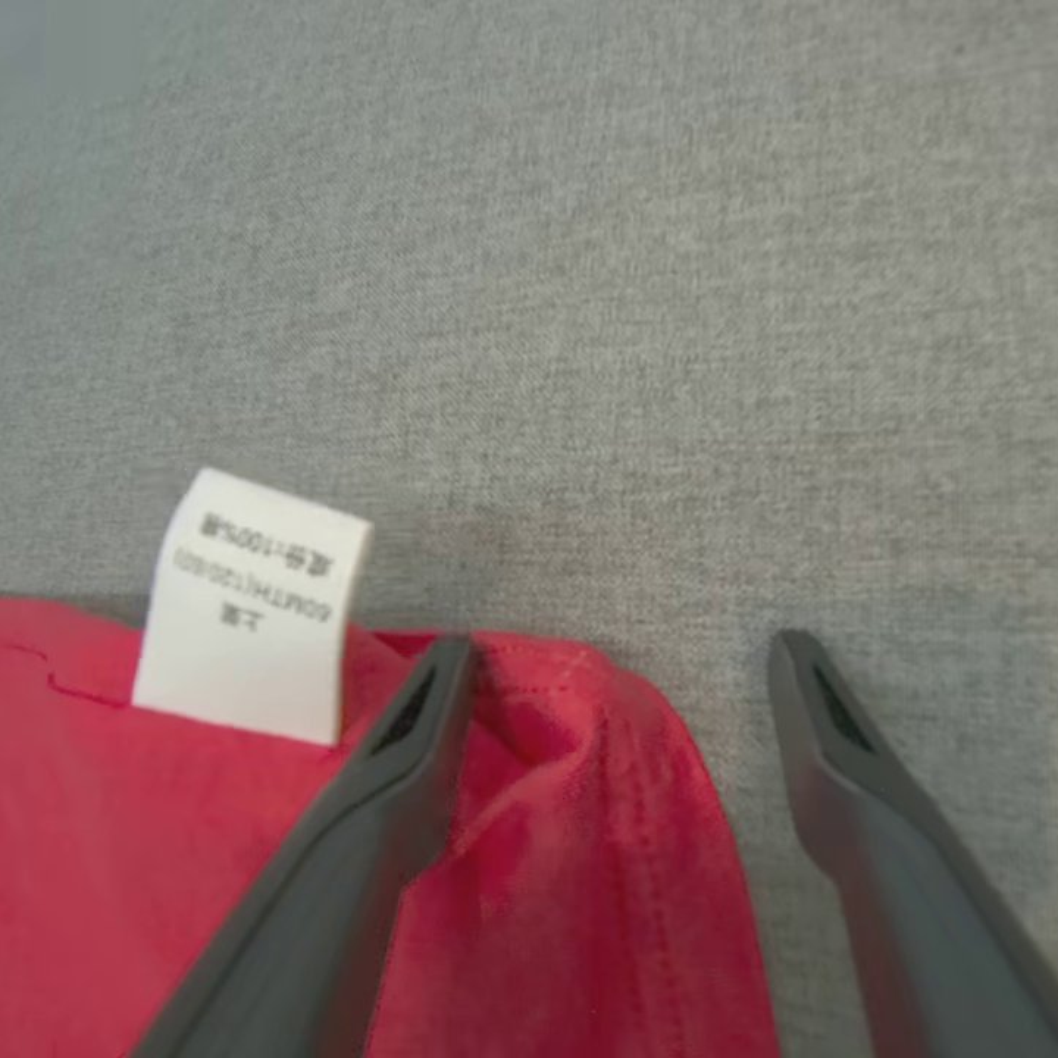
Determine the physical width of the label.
24 millimetres
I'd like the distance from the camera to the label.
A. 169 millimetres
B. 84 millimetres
B
